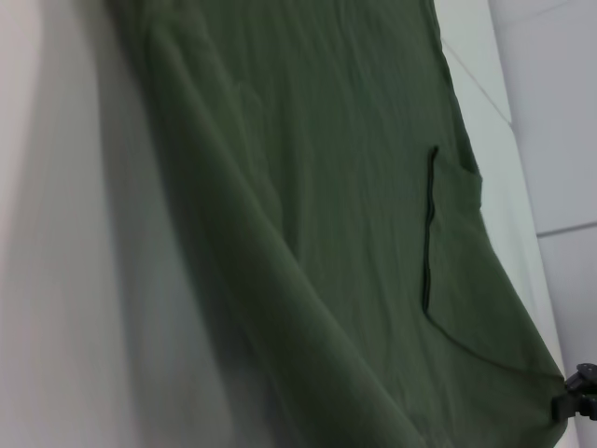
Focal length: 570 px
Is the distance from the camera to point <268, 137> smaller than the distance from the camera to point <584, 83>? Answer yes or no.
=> yes
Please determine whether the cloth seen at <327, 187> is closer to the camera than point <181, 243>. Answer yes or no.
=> no
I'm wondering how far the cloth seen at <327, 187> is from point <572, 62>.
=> 29.8 in
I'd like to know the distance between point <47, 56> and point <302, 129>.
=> 6.9 in
